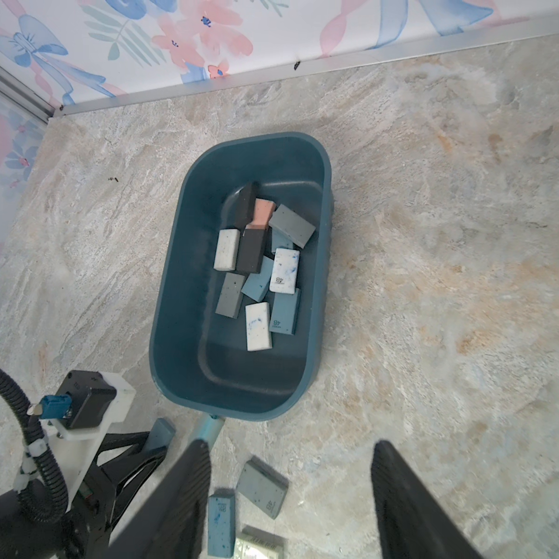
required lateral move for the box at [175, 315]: Left
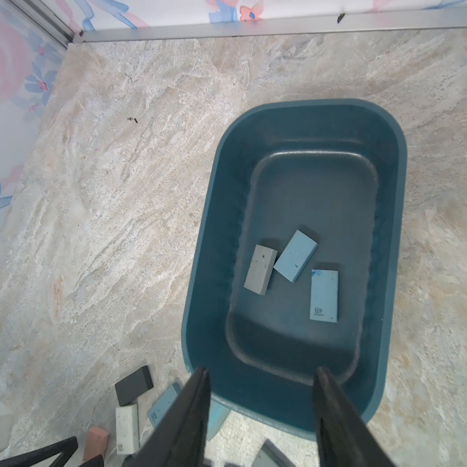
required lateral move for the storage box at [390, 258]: Right
